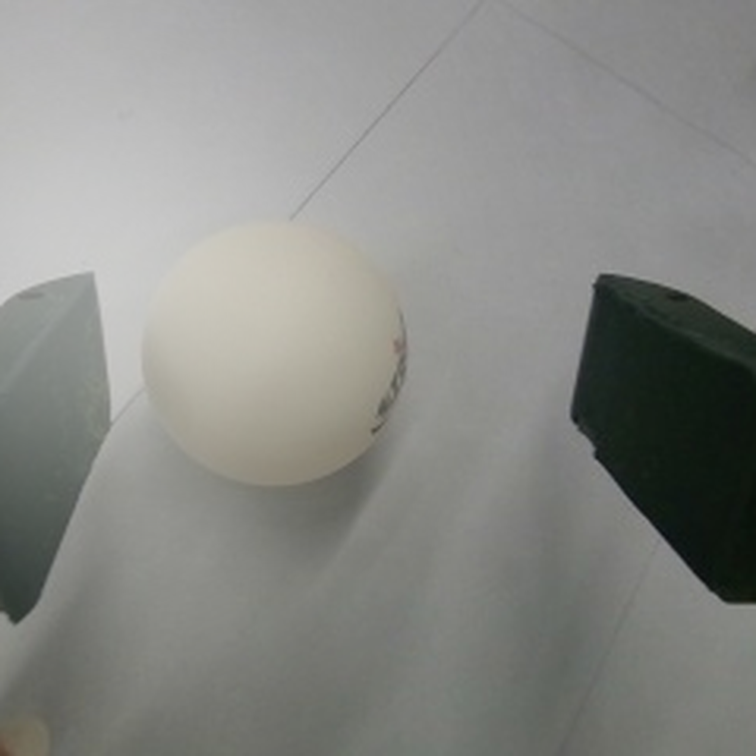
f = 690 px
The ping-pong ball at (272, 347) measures 36 mm across.
